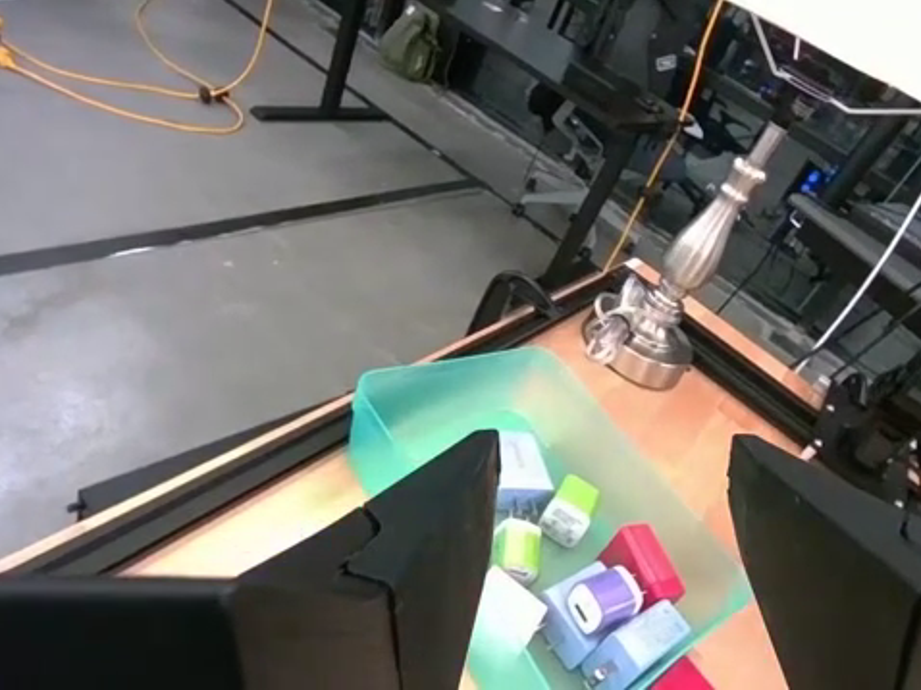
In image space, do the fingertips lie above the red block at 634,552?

Yes.

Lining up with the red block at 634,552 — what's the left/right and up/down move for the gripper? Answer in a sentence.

Translate 4.5 cm right and 22.0 cm down.

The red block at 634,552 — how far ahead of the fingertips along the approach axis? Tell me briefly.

25.7 cm forward.

